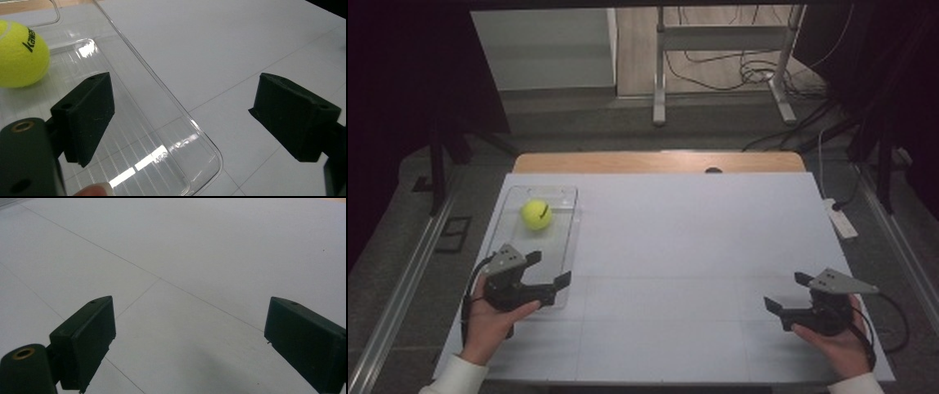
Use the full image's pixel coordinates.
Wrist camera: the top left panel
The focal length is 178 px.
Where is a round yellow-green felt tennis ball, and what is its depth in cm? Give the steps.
Location: (17, 56)
Opposite edges: (24, 26), (24, 86)
Apparent span = 86 - 26 = 60 px
Real span ≈ 6.1 cm
Distance from the camera = focal length · real span / apparent span = 178 · 6.1 / 60 = 18.1 cm
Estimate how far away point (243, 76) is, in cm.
26.2
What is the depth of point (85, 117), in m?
0.07
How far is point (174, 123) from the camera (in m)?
0.20
